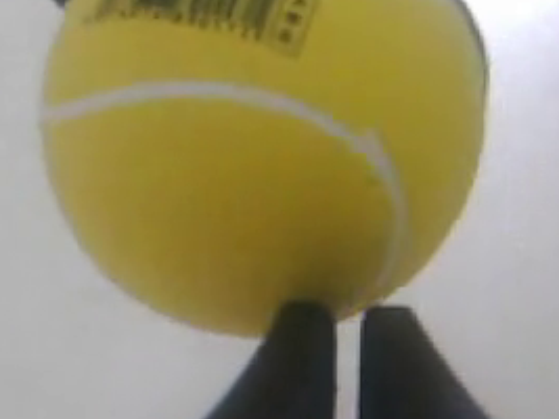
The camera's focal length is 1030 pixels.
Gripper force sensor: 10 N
Estimate the camera's range to the point at (x=507, y=275). Measure in inches. Number only. 12.1
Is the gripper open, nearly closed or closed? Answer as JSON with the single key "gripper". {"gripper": "nearly closed"}
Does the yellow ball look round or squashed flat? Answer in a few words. Round, not squashed
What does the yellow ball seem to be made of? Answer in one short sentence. It seems to be made of a smooth material such as rubber, foam or plastic.
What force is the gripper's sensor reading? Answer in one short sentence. The gripper force sensor reads 10 N.
Is the point at (x=135, y=355) at a shallower depth than the ball at (x=264, y=112)? no
Could you estimate how far the point at (x=537, y=218) is from the camera in inches? Number only. 12.8
Quick one: depth of the point at (x=405, y=361) in inches? Number only. 3.9
